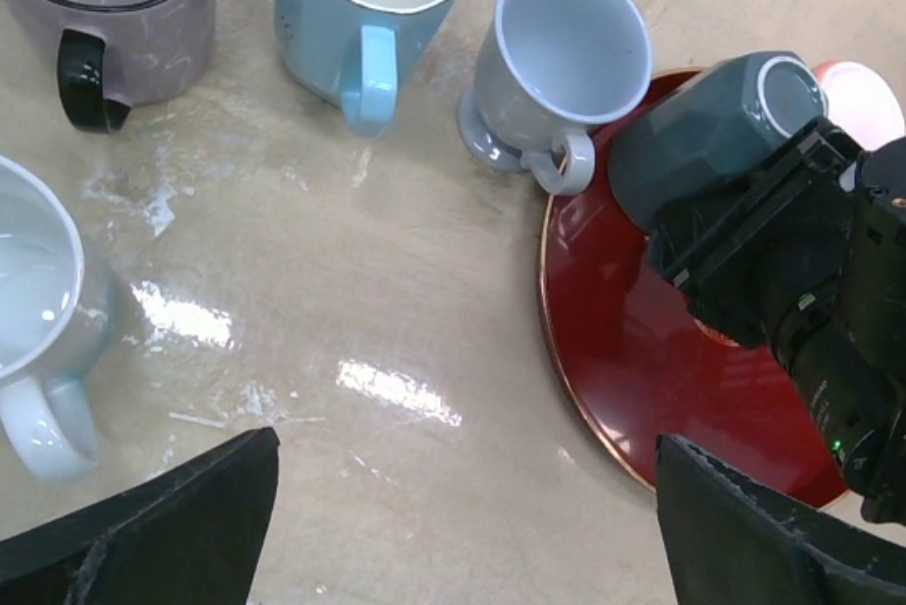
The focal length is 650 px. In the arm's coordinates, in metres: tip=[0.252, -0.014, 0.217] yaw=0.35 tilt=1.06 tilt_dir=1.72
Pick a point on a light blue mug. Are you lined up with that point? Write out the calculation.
Light blue mug: at (365, 2)
Where the gripper would land, going straight down: (346, 453)
Error right in the picture: about -0.014 m, ignoring height (the point only appears right of the landing spot because of the viewpoint)
Error up in the picture: about 0.184 m
Picture right, in the arm's axes = (cos(yaw), sin(yaw)) = (cos(0.35), sin(0.35)) = (0.939, 0.343)
Picture up, in the arm's axes = (-sin(yaw), cos(yaw)) = (-0.343, 0.939)
Move = error right * picture right + error up * picture up = -0.014 * (0.939, 0.343) + 0.184 * (-0.343, 0.939) = (-0.076, 0.168) m
Goal = tip + move = (0.252, -0.014) + (-0.076, 0.168) = (0.176, 0.154) m
Length of the move = sqrt((-0.076)^2 + 0.168^2) = 0.184 m
Lined up (within 0.02 m)? 0.184 >= 0.02, so no
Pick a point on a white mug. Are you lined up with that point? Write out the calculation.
White mug: at (17, 300)
Where the gripper would land, going straight down: (346, 453)
Error right in the picture: about -0.153 m
Error up in the picture: about 0.069 m
Picture right, in the arm's axes = (cos(yaw), sin(yaw)) = (cos(0.35), sin(0.35)) = (0.939, 0.343)
Picture up, in the arm's axes = (-sin(yaw), cos(yaw)) = (-0.343, 0.939)
Move = error right * picture right + error up * picture up = -0.153 * (0.939, 0.343) + 0.069 * (-0.343, 0.939) = (-0.167, 0.012) m
Goal = tip + move = (0.252, -0.014) + (-0.167, 0.012) = (0.085, -0.002) m
Length of the move = sqrt((-0.167)^2 + 0.012^2) = 0.167 m
Lined up (within 0.02 m)? 0.167 >= 0.02, so no
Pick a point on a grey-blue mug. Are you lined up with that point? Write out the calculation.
Grey-blue mug: at (563, 60)
Where the gripper would land, going straight down: (346, 453)
Error right in the picture: about 0.099 m
Error up in the picture: about 0.211 m
Picture right, in the arm's axes = (cos(yaw), sin(yaw)) = (cos(0.35), sin(0.35)) = (0.939, 0.343)
Picture up, in the arm's axes = (-sin(yaw), cos(yaw)) = (-0.343, 0.939)
Move = error right * picture right + error up * picture up = 0.099 * (0.939, 0.343) + 0.211 * (-0.343, 0.939) = (0.021, 0.232) m
Goal = tip + move = (0.252, -0.014) + (0.021, 0.232) = (0.273, 0.218) m
Length of the move = sqrt(0.021^2 + 0.232^2) = 0.233 m
Lined up (within 0.02 m)? 0.233 >= 0.02, so no
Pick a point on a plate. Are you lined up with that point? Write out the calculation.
Plate: at (655, 367)
Where the gripper would land, going straight down: (346, 453)
Error right in the picture: about 0.190 m
Error up in the picture: about 0.055 m
Picture right, in the arm's axes = (cos(yaw), sin(yaw)) = (cos(0.35), sin(0.35)) = (0.939, 0.343)
Picture up, in the arm's axes = (-sin(yaw), cos(yaw)) = (-0.343, 0.939)
Move = error right * picture right + error up * picture up = 0.190 * (0.939, 0.343) + 0.055 * (-0.343, 0.939) = (0.160, 0.117) m
Goal = tip + move = (0.252, -0.014) + (0.160, 0.117) = (0.412, 0.103) m
Length of the move = sqrt(0.160^2 + 0.117^2) = 0.198 m
Lined up (within 0.02 m)? 0.198 >= 0.02, so no
